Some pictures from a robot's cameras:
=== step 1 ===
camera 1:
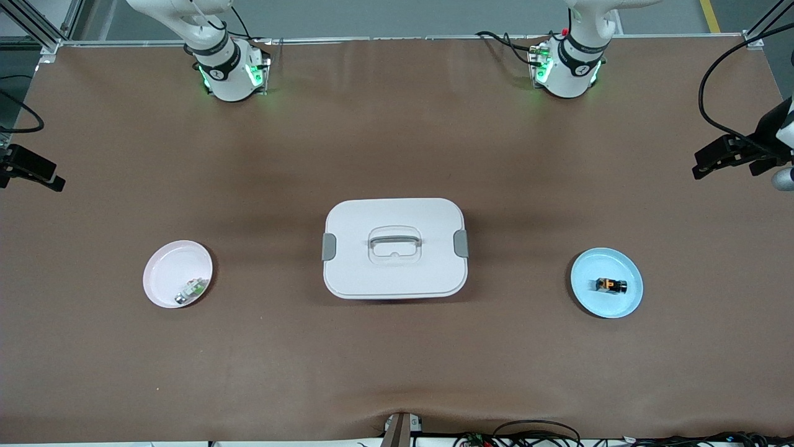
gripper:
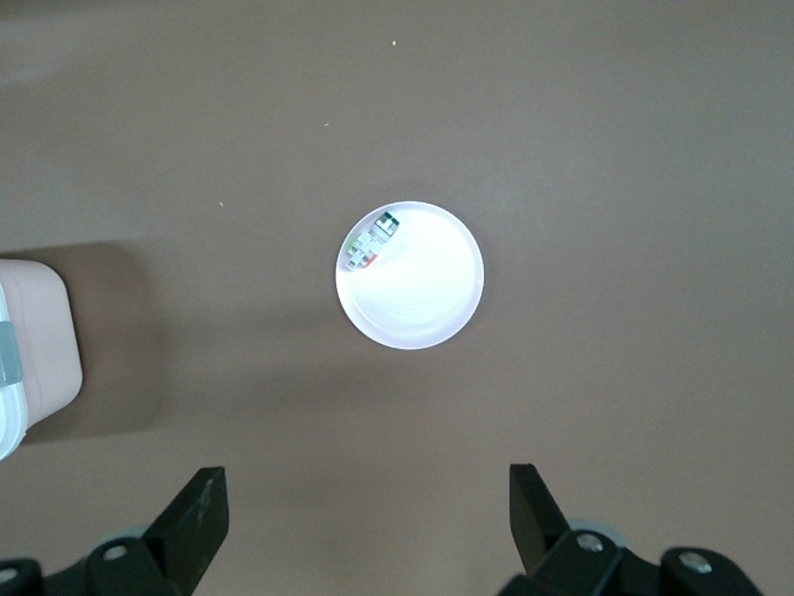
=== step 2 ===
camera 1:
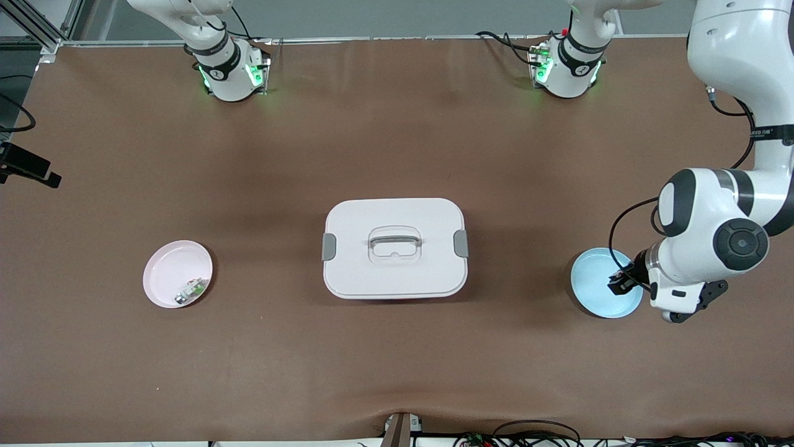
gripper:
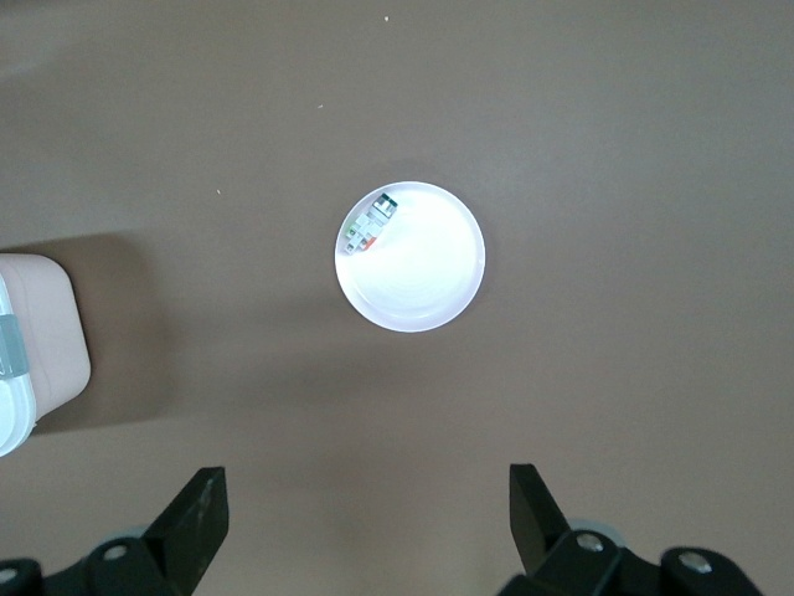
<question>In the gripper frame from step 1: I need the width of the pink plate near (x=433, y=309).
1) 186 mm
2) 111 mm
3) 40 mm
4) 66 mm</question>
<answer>1</answer>
